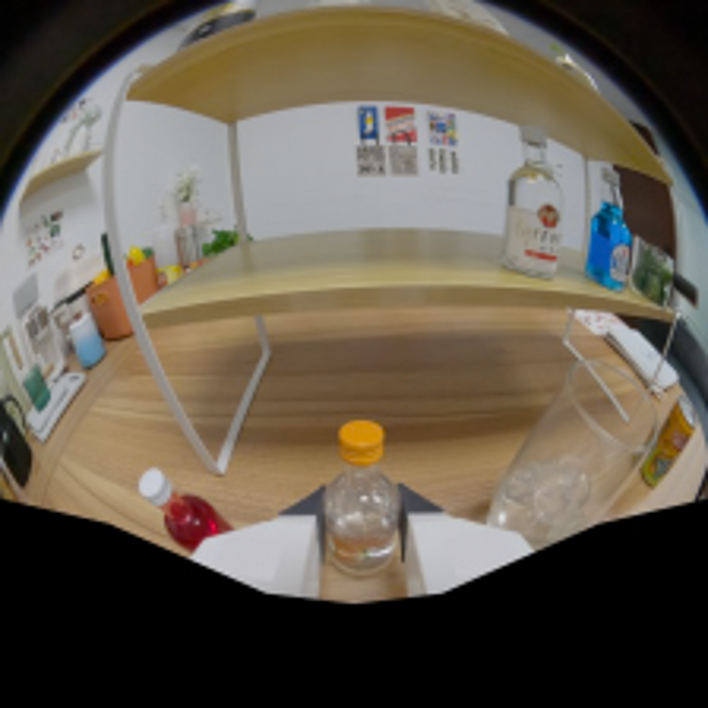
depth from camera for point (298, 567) About 6.1 centimeters
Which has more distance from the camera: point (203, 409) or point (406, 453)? Point (203, 409)
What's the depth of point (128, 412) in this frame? About 27.3 centimeters
